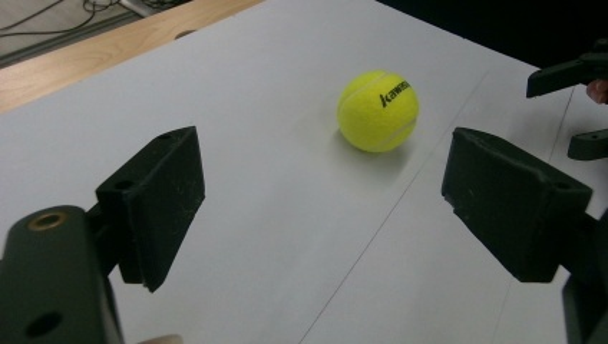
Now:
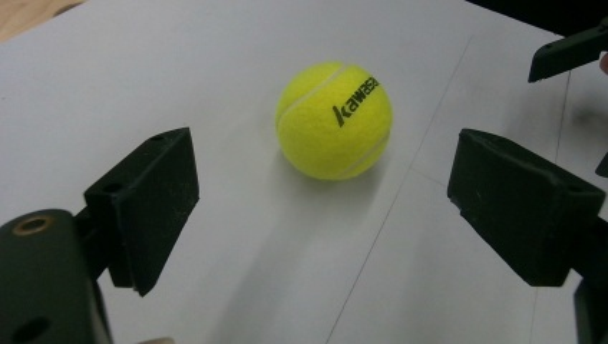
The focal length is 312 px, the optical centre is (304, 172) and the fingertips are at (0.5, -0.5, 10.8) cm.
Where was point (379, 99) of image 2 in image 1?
[410, 94]
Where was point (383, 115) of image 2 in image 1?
[412, 104]
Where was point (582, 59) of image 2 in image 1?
[566, 83]
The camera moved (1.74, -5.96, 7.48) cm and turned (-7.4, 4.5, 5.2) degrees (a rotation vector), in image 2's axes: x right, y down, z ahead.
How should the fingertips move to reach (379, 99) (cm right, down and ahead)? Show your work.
Same point in image 1: (410, 94)
Lens distortion: small
Without the rotation = (410, 94) rotated by (7.4, -4.5, -5.2) degrees = (378, 43)
Disparity in y = 43 - 99 = -56 px
Pixels from centre = 43 - 172 = -129 px
Depth = (focal length × move down - pixels from centre × move ahead) / disparity = (312 × (-5.96) - (-129) × 7.48) / (-56) = (-1859.52 - (-964.92)) / (-56) = -894.6 / (-56) = 16.0 cm
Right of the camera = (x - centre x) × depth / focal length = (379 - 304) × 16.0 / 312 = 3.8 cm
Down from the camera = (y - centre y) × depth / focal length = (99 - 172) × 16.0 / 312 = -3.7 cm
Offset = (right, down, depth) - fingertips = (3.8, -3.7, 16.0) - (0.5, -0.5, 10.8) = (3.3, -3.2, 5.2) cm
Between the fingers? no
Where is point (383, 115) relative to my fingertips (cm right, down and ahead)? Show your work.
Same point in image 1: (412, 104)
Lens distortion: small
Without the rotation = (412, 104) rotated by (7.4, -4.5, -5.2) degrees = (380, 54)
Disparity in y = 54 - 115 = -61 px
Pixels from centre = 54 - 172 = -118 px
Depth = (focal length × move down - pixels from centre × move ahead) / disparity = (312 × (-5.96) - (-118) × 7.48) / (-61) = (-1859.52 - (-882.64)) / (-61) = -976.88 / (-61) = 16.0 cm
Right of the camera = (x - centre x) × depth / focal length = (383 - 304) × 16.0 / 312 = 4.1 cm
Down from the camera = (y - centre y) × depth / focal length = (115 - 172) × 16.0 / 312 = -2.9 cm
Offset = (right, down, depth) - fingertips = (4.1, -2.9, 16.0) - (0.5, -0.5, 10.8) = (3.6, -2.4, 5.2) cm
Between the fingers? no
